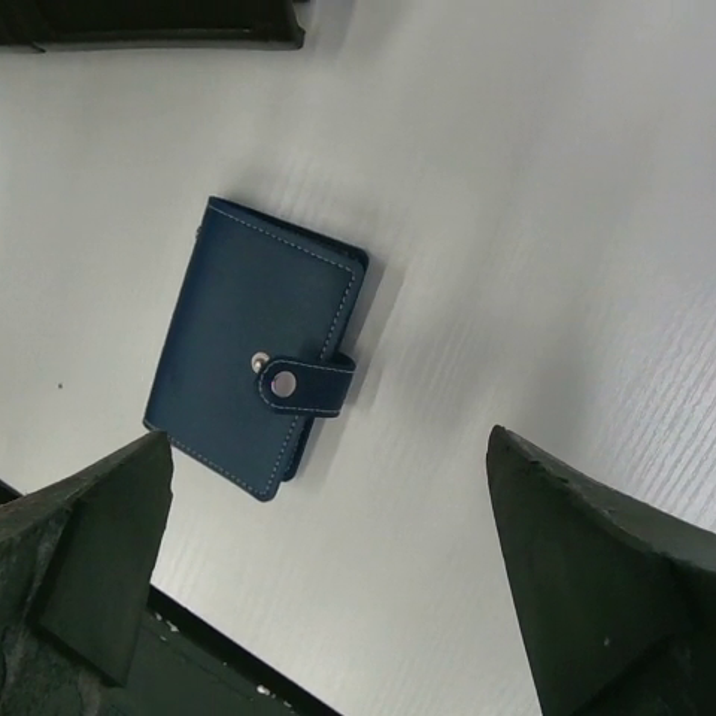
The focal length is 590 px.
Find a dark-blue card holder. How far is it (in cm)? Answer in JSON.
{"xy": [251, 366], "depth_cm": 23.7}
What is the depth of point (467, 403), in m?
0.22
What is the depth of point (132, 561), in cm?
11.7
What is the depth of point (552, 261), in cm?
20.7
